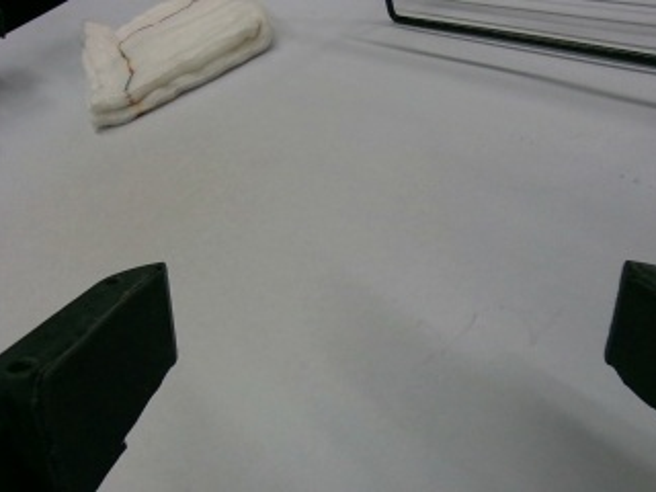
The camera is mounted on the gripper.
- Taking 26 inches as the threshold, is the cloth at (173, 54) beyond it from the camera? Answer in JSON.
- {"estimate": false}
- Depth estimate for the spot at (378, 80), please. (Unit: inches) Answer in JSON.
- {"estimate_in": 9.6}
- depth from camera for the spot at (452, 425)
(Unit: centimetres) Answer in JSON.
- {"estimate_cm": 12.3}
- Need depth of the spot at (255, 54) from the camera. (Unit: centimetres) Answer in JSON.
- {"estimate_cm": 30.2}
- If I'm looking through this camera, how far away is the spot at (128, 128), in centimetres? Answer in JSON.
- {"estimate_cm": 29.2}
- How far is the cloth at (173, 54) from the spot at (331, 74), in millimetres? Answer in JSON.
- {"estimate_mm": 113}
